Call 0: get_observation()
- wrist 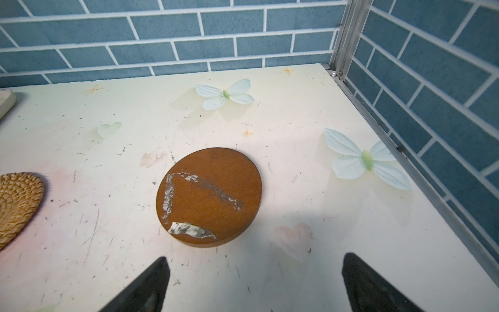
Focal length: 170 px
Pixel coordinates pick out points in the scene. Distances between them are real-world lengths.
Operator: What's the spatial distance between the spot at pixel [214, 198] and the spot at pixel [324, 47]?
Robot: 41.1 cm
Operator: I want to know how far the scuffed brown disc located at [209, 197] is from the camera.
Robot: 18.3 cm
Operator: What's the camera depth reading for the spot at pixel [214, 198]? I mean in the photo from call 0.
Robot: 18.1 cm
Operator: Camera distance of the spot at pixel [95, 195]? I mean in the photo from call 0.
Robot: 19.6 cm
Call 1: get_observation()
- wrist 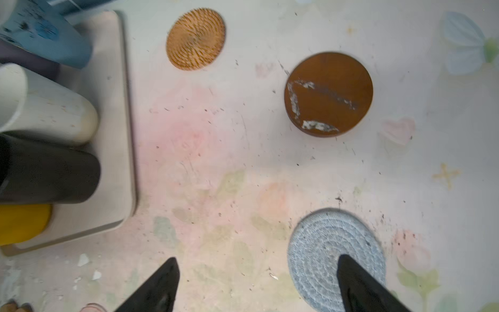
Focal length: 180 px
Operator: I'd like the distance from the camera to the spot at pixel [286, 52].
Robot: 27.1 cm
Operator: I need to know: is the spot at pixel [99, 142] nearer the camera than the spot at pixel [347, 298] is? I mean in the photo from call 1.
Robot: no
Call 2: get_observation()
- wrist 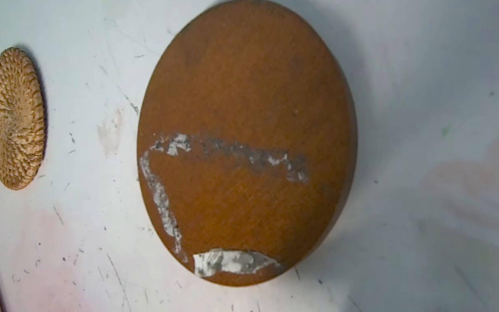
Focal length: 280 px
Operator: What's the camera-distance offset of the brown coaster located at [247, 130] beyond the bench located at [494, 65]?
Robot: 3.7 cm
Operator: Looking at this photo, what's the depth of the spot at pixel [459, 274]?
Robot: 7.8 cm
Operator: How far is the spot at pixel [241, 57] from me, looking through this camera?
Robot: 11.9 cm
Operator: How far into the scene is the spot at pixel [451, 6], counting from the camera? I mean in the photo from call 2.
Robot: 8.7 cm
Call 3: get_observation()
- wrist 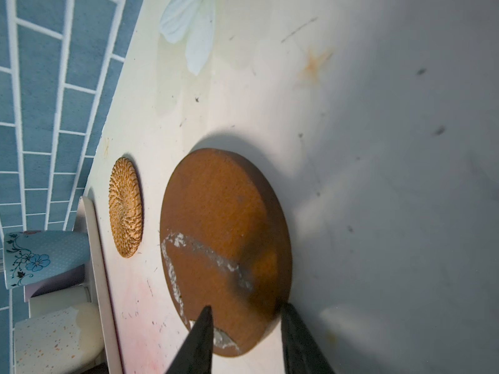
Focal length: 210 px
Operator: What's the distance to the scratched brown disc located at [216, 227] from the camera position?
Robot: 11.3 cm
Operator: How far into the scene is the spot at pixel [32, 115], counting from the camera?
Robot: 29.8 cm
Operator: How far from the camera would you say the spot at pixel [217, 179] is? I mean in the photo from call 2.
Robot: 12.2 cm
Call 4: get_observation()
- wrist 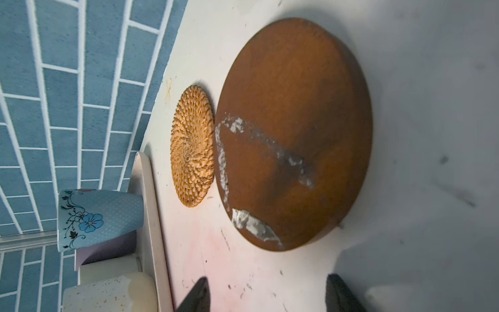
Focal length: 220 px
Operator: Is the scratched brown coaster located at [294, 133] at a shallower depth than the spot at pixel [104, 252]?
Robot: yes
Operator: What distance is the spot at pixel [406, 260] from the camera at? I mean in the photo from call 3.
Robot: 6.7 cm
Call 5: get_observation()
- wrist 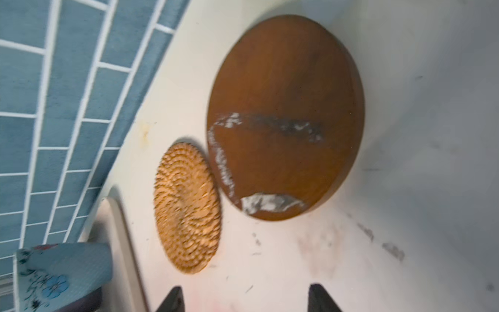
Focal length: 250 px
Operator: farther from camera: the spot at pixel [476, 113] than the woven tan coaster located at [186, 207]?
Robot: no
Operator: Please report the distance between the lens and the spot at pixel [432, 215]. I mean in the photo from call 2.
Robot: 8.4 cm
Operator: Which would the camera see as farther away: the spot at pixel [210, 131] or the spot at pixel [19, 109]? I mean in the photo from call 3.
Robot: the spot at pixel [19, 109]
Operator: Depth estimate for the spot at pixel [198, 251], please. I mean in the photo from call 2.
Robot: 12.5 cm
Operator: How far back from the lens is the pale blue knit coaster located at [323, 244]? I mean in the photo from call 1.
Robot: 21.1 cm
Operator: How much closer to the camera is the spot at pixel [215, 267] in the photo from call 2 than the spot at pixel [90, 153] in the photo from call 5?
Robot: 27.2 cm
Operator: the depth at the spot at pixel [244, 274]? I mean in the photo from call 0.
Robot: 15.0 cm
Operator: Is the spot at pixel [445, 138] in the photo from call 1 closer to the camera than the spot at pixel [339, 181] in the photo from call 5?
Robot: no
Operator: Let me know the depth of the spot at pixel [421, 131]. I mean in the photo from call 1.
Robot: 21.0 cm
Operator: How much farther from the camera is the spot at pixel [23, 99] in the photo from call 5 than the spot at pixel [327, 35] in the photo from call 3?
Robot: 18.5 cm
